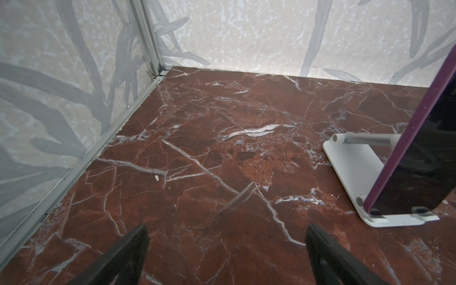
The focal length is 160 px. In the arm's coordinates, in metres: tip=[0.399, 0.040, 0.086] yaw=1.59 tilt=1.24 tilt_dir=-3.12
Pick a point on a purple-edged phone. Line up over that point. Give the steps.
Purple-edged phone: at (415, 181)
Going straight down, the gripper lands at: (226, 262)
Gap right in the picture ≈ 0.165 m
Gap up in the picture ≈ 0.042 m
Picture right, in the arm's axes = (cos(yaw), sin(yaw)) = (cos(1.59), sin(1.59)) = (-0.019, 1.000)
Picture up, in the arm's axes = (-sin(yaw), cos(yaw)) = (-1.000, -0.019)
Move = gap right × picture right + gap up × picture up = 0.165 × (-0.019, 1.000) + 0.042 × (-1.000, -0.019) = (-0.045, 0.164) m
Target = tip + move = (0.399, 0.040) + (-0.045, 0.164) = (0.354, 0.204) m
Distance to move = √((-0.045)² + 0.164²) = 0.170 m
Already lined up (within 0.02 m)? 0.170 ≥ 0.02, so no
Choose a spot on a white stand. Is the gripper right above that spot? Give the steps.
White stand: at (357, 163)
Going straight down, the gripper lands at: (226, 262)
Gap right in the picture ≈ 0.171 m
Gap up in the picture ≈ 0.094 m
Picture right, in the arm's axes = (cos(yaw), sin(yaw)) = (cos(1.59), sin(1.59)) = (-0.019, 1.000)
Picture up, in the arm's axes = (-sin(yaw), cos(yaw)) = (-1.000, -0.019)
Move = gap right × picture right + gap up × picture up = 0.171 × (-0.019, 1.000) + 0.094 × (-1.000, -0.019) = (-0.097, 0.169) m
Target = tip + move = (0.399, 0.040) + (-0.097, 0.169) = (0.302, 0.209) m
Distance to move = √((-0.097)² + 0.169²) = 0.195 m
Lined up (within 0.02 m)? 0.195 ≥ 0.02, so no
